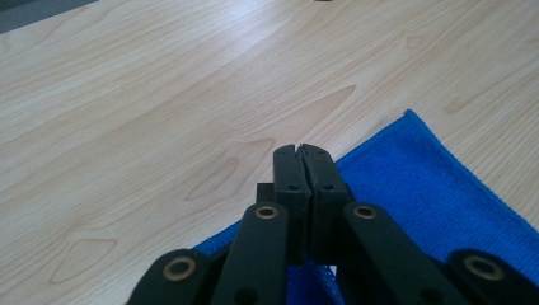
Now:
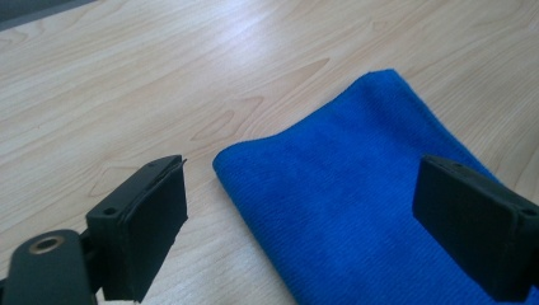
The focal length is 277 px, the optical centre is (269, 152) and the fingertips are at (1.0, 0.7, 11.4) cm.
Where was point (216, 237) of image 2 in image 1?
out of view
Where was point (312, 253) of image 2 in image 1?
out of view
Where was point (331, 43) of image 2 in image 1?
[356, 65]
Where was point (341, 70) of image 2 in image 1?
[370, 102]
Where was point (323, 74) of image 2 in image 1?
[348, 107]
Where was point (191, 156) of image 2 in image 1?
[184, 225]
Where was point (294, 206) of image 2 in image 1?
out of view
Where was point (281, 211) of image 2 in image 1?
out of view
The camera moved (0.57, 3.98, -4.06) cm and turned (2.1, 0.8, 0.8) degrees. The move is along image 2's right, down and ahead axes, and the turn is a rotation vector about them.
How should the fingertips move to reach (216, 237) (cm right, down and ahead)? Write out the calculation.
In image 1: out of view, so can't triangulate
Depth by eye: about 15.5 cm
Right of the camera = (x - centre x) * depth / focal length = (216 - 269) * 15.5 / 277 = -3.0 cm
Down from the camera = (y - centre y) * depth / focal length = (237 - 152) * 15.5 / 277 = 4.8 cm
From the fingertips = (right, down, depth) - fingertips = (-3.0, 4.8, 15.5) - (1.0, 0.7, 11.4) = (-4.0, 4.1, 4.1) cm
If I closed now, would that point be between the fingertips? no
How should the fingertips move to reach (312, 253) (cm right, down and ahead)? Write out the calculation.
In image 1: out of view, so can't triangulate
Depth by eye: about 14.4 cm
Right of the camera = (x - centre x) * depth / focal length = (312 - 269) * 14.4 / 277 = 2.2 cm
Down from the camera = (y - centre y) * depth / focal length = (253 - 152) * 14.4 / 277 = 5.3 cm
From the fingertips = (right, down, depth) - fingertips = (2.2, 5.3, 14.4) - (1.0, 0.7, 11.4) = (1.2, 4.6, 3.0) cm
If I closed now, would that point be between the fingertips? no
